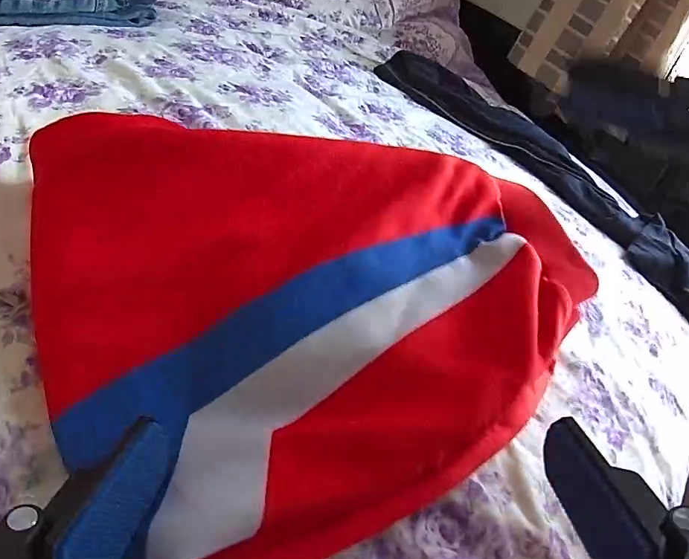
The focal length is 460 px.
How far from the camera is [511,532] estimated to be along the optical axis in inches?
5.80

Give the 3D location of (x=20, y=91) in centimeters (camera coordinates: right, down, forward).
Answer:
(-21.4, -12.6, 22.9)

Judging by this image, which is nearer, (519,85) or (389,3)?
(389,3)

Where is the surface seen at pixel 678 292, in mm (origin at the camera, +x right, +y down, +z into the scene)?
(389, 11, 431)

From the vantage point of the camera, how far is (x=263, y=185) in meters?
0.162

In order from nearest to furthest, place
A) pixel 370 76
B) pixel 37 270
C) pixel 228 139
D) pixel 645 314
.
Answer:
1. pixel 37 270
2. pixel 228 139
3. pixel 645 314
4. pixel 370 76

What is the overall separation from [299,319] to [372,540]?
0.252 ft

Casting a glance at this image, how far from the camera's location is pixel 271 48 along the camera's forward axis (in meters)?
0.477

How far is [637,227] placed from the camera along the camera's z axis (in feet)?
1.647

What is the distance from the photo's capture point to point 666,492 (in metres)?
0.206

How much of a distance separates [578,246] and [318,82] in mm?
312

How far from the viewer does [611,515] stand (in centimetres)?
7.0

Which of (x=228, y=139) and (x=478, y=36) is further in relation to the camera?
(x=478, y=36)

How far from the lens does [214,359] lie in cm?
13.6

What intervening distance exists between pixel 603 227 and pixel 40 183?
559 mm

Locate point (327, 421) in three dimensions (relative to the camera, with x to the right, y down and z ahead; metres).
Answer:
(-0.005, 0.043, 0.134)

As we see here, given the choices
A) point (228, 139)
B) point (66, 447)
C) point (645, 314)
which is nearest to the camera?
point (66, 447)

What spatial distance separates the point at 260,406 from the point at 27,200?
150 millimetres

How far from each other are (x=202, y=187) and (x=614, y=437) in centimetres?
24.5

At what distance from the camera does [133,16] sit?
1.275 feet

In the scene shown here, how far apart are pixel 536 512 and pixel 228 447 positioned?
4.96 inches

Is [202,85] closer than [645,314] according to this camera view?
Yes

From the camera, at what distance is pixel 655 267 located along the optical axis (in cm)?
44.7
